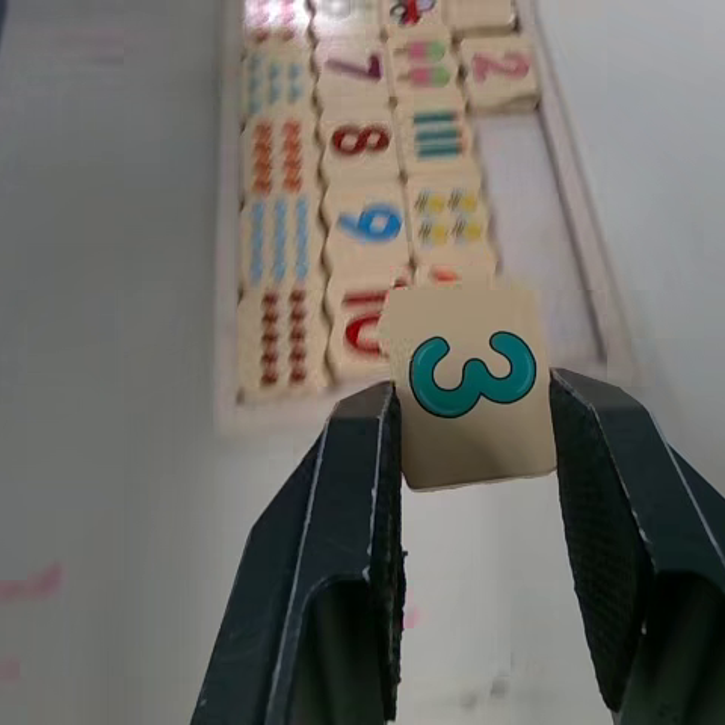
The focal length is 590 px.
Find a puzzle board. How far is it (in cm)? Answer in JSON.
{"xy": [399, 147], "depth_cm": 21.0}
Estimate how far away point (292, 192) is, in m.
0.204
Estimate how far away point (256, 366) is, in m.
0.181
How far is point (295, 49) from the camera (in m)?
0.230
